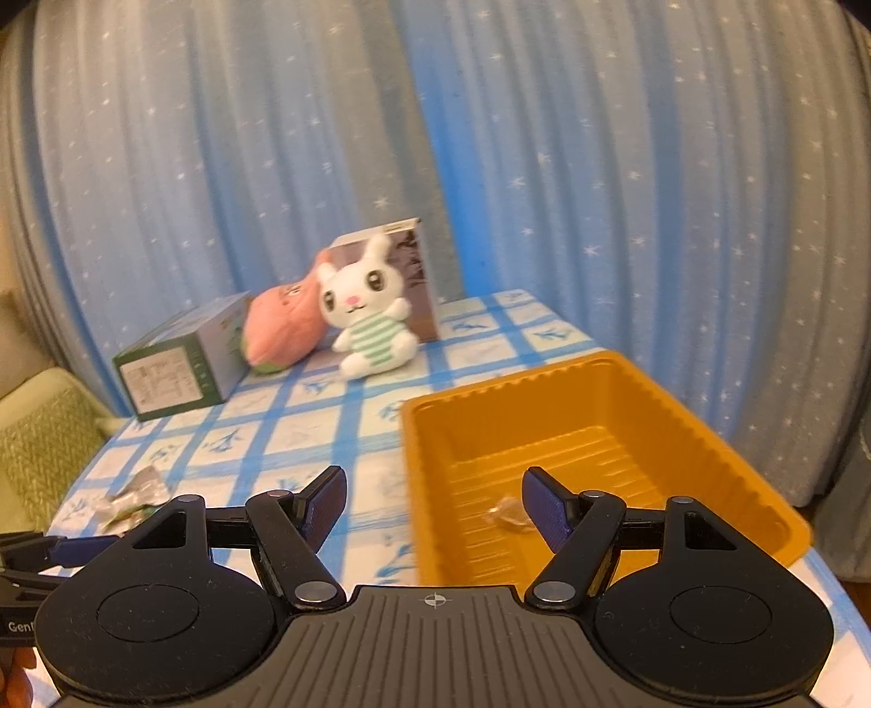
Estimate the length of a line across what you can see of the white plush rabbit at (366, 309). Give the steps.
True size ≈ 15.3 cm
Edge pixels: (352, 264), (385, 370)
Size in pixels = √((385 - 352)² + (370 - 264)²) = 111 px
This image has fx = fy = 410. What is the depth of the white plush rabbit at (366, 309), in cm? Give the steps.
Distance from the camera = focal length · true size / size in pixels = 410 · 15.3 / 111 = 56.5 cm
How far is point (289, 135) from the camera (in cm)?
73.3
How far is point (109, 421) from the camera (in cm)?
108.6
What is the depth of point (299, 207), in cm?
80.8
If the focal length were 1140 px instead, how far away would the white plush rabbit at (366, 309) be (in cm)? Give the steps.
Distance from the camera = focal length · true size / size in pixels = 1140 · 15.3 / 111 = 157.1 cm
